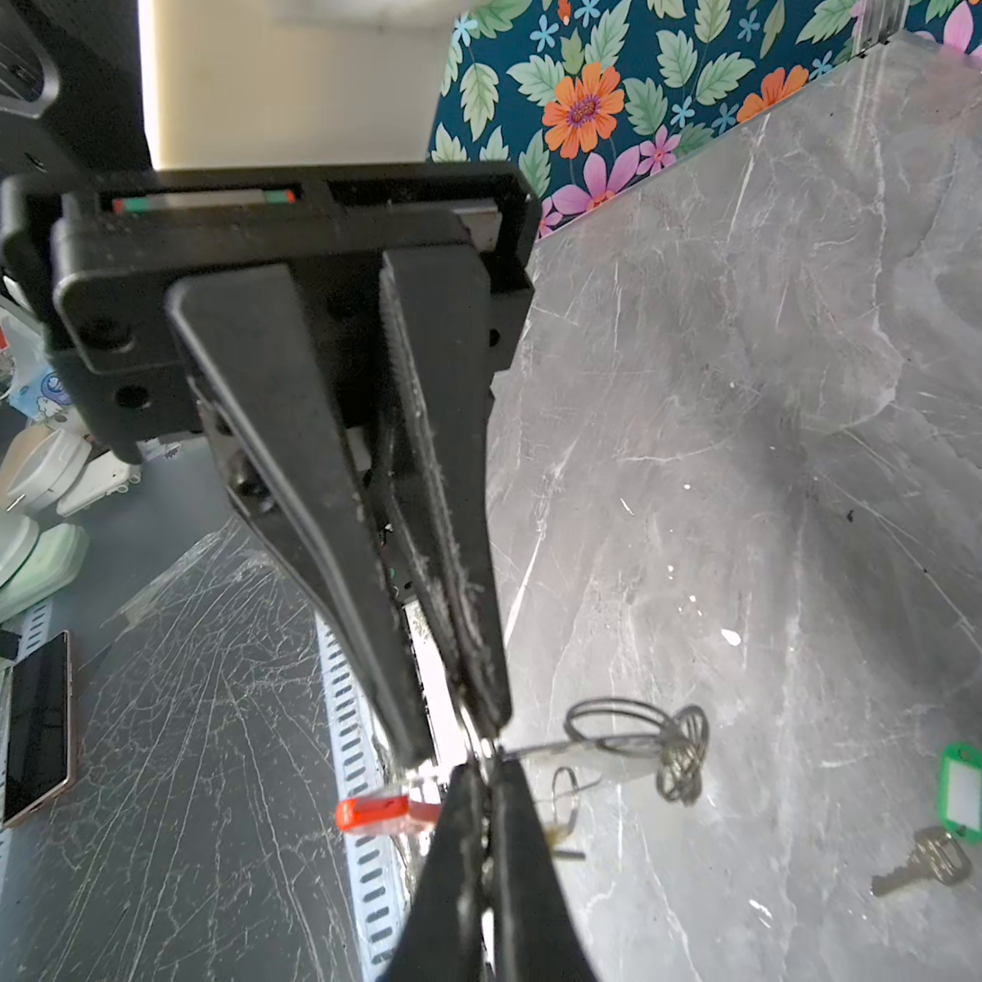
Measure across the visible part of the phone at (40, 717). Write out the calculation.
True span ≈ 16.2 cm
Opposite edges: (38, 810), (43, 644)
Apparent span = √((43 - 38)² + (810 - 644)²) = 166 px
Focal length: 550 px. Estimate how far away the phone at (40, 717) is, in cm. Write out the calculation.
Distance from the camera = focal length · true span / apparent span = 550 · 16.2 / 166 = 53.7 cm
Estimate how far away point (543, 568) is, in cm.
47.0
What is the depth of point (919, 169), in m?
0.542
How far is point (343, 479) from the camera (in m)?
0.088
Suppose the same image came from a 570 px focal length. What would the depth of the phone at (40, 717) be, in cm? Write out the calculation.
Distance from the camera = focal length · true span / apparent span = 570 · 16.2 / 166 = 55.6 cm
